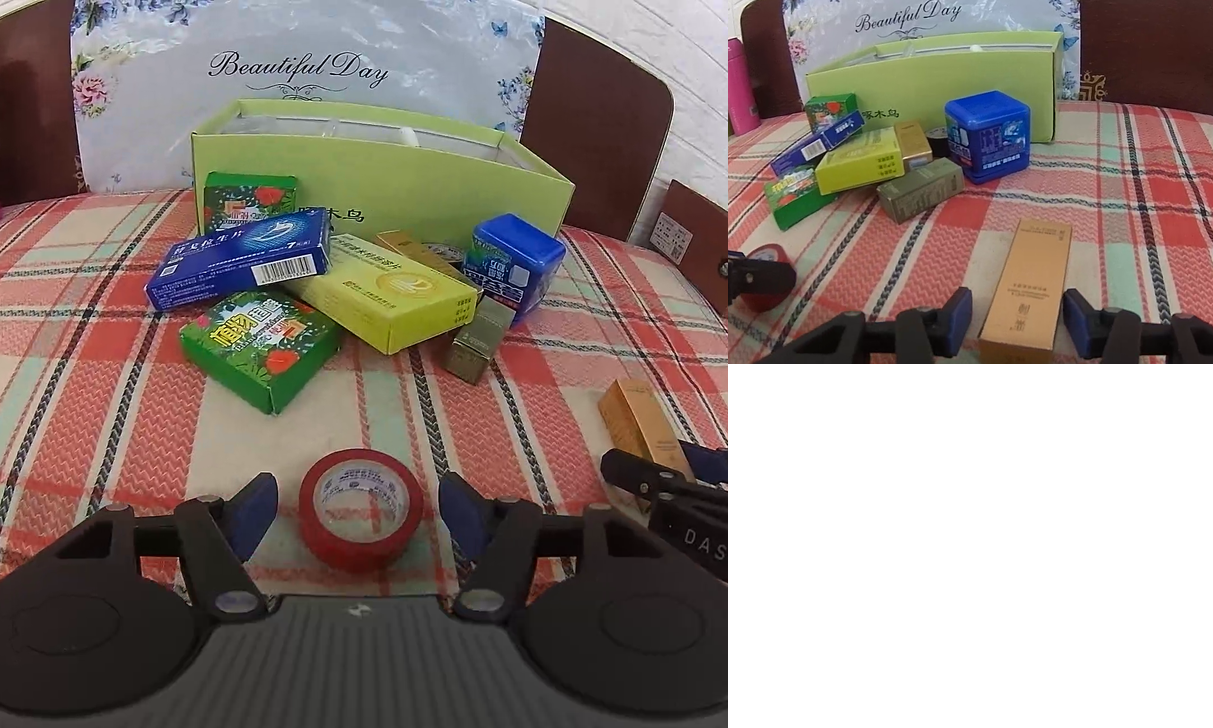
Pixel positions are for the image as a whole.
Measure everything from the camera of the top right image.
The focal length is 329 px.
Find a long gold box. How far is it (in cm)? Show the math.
Location: (1028, 294)
Edges: (996, 289), (1061, 300)
Span in pixels = √((1061 − 996)² + (300 − 289)²) = 66 px
Real span ≈ 2.7 cm
Distance = focal length × real span ÷ span in pixels = 329 × 2.7 ÷ 66 = 13.5 cm
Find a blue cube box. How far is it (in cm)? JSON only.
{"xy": [989, 136], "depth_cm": 23.7}
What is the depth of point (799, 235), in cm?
21.5
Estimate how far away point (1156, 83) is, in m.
0.389
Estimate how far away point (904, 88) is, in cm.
28.8
